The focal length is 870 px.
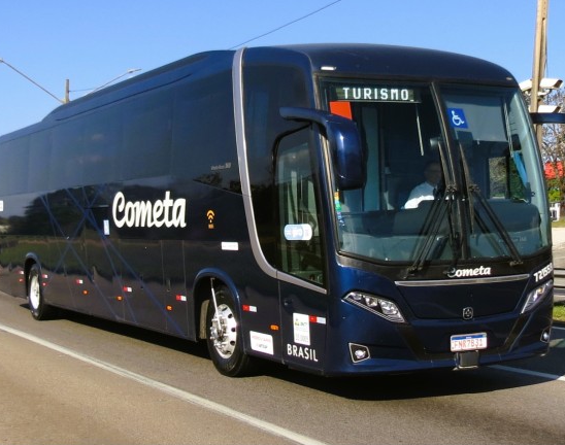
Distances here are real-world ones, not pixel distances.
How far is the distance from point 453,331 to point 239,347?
2.57 meters

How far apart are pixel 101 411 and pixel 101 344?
4687 mm

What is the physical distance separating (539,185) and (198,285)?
403 centimetres

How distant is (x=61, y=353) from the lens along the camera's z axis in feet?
38.7

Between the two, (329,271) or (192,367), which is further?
(192,367)

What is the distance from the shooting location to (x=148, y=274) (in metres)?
11.4

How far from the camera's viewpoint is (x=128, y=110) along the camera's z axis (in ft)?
39.7

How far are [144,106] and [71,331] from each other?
4666 millimetres

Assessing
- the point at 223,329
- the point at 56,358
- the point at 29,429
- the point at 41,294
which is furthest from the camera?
the point at 41,294

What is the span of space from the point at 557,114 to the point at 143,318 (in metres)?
5.94

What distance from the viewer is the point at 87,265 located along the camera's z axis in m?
13.7

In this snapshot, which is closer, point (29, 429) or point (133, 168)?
point (29, 429)

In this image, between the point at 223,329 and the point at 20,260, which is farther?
the point at 20,260

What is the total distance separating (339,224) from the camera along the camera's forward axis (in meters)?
7.62

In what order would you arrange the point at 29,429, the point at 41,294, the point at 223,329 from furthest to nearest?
1. the point at 41,294
2. the point at 223,329
3. the point at 29,429

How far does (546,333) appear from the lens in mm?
8431

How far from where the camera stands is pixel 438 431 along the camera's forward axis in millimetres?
6987

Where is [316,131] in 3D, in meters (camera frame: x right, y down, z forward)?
(0.30, -0.82, 7.82)

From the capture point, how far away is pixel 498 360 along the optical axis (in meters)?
7.91

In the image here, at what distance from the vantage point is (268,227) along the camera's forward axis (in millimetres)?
8565

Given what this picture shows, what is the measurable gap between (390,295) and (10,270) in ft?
40.1

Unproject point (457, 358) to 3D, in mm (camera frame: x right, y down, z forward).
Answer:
(1561, 1220, 7736)

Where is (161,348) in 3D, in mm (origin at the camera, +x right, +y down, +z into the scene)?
(-1673, 1745, 12011)
